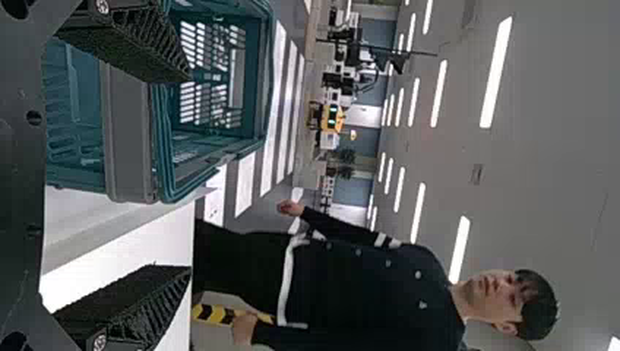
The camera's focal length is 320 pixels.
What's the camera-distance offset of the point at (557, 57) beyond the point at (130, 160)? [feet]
8.1
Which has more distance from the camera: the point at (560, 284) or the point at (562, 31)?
point at (562, 31)
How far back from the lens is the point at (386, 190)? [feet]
29.9
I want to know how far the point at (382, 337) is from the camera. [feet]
3.0
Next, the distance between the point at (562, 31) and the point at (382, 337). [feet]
10.2
